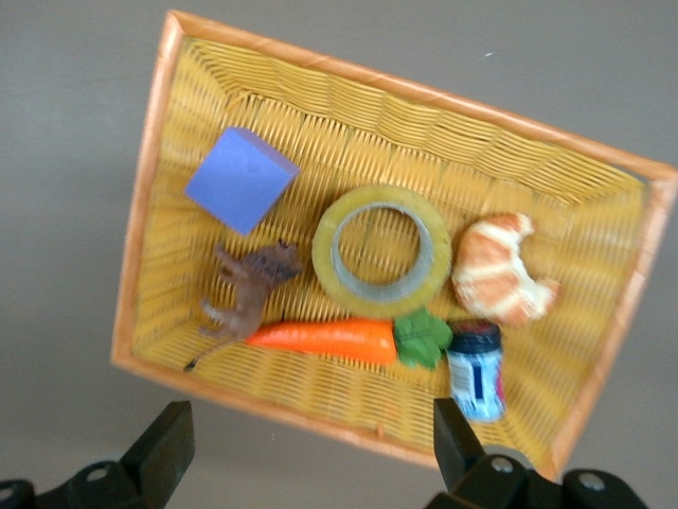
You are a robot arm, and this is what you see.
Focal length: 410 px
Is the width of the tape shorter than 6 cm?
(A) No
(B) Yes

A

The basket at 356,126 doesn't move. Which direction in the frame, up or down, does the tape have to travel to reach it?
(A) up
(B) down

A

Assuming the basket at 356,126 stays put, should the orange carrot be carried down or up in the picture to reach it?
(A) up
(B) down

A

